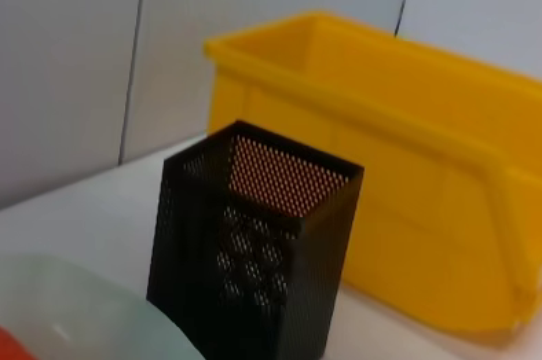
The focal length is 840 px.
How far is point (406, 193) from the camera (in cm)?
45.5
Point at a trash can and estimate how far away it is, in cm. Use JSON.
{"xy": [421, 161], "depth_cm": 44.5}
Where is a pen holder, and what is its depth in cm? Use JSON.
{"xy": [256, 271], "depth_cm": 36.4}
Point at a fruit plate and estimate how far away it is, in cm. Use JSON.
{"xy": [92, 302], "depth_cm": 37.7}
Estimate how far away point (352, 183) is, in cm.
38.8
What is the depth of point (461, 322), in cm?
45.7
